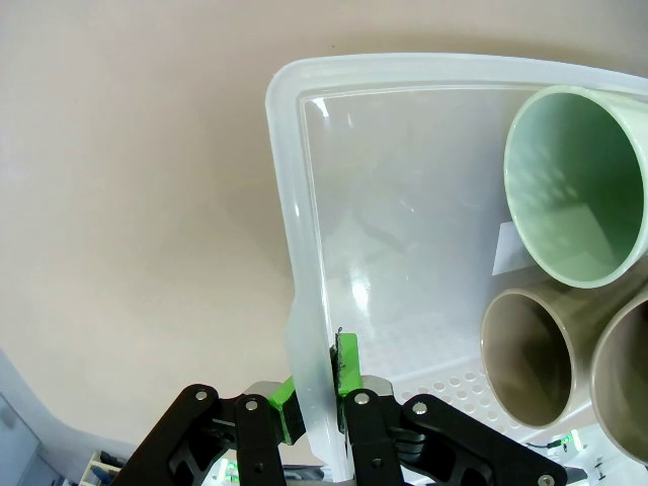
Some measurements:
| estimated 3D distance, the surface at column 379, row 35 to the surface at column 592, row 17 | 0.145 metres |
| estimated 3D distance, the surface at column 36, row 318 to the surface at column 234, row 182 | 0.289 metres |
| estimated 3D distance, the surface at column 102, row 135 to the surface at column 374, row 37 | 0.183 metres |
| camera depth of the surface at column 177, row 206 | 0.233 metres |
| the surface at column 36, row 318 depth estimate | 0.304 metres |
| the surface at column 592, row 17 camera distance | 0.152 metres |
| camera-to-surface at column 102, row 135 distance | 0.209 metres |
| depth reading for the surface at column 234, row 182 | 0.224 metres |
